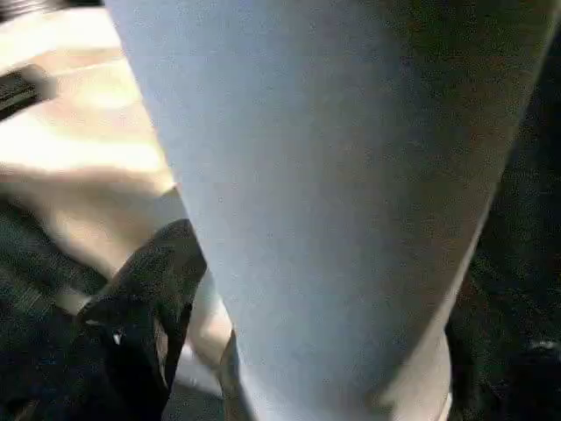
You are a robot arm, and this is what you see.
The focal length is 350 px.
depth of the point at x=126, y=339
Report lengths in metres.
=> 0.066 metres
